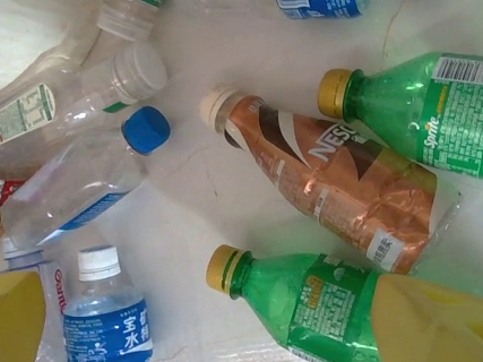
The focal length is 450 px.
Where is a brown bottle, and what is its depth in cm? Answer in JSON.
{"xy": [352, 182], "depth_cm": 22.7}
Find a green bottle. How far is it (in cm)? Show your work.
Position in the image: (324, 307)
Endpoints: (289, 351), (321, 253)
Apparent span = sqrt((321 - 289)^2 + (351 - 253)^2) = 103 px
True span ≈ 5.8 cm
Distance from the camera = focal length * true span / apparent span = 450 * 5.8 / 103 = 25.3 cm
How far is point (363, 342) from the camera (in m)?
0.225
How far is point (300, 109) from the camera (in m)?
0.300
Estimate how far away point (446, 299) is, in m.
0.079
